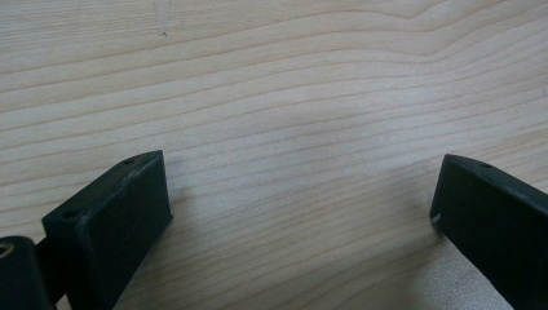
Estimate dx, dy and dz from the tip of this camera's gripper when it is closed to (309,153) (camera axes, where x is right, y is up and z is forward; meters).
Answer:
(0.005, 0.008, 0.003)

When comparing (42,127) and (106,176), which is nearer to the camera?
(106,176)

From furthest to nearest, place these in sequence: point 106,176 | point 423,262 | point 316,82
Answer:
point 316,82 → point 423,262 → point 106,176

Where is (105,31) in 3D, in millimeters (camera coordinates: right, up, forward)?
(-82, 60, 136)

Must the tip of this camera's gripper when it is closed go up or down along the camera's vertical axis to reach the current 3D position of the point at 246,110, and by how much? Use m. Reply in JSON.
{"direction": "up", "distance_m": 0.027}

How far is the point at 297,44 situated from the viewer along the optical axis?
134 millimetres

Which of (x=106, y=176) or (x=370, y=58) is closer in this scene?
(x=106, y=176)

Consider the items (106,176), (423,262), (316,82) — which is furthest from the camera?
(316,82)

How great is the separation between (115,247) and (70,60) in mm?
108

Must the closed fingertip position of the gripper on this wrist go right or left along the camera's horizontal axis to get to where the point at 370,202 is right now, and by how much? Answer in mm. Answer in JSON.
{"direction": "right", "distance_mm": 29}

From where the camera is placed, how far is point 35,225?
10.3 centimetres

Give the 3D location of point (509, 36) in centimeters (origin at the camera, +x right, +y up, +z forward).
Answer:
(11.8, 5.9, 13.9)

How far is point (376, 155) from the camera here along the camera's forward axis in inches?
4.61

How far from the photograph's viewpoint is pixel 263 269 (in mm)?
102

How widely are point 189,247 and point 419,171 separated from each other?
9.7 centimetres

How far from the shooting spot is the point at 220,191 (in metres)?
0.110

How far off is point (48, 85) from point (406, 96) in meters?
0.160

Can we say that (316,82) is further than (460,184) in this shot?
Yes

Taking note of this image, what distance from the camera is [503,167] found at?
119 millimetres

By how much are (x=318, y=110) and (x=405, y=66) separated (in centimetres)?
4.9

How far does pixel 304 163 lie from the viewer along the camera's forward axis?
0.115 meters

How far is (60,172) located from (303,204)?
0.096 metres

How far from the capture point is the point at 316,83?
12.6 centimetres

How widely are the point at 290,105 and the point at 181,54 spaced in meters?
0.057

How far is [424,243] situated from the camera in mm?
108

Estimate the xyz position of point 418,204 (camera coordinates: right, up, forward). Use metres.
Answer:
(0.058, -0.020, 0.112)

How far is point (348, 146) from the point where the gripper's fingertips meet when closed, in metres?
0.025
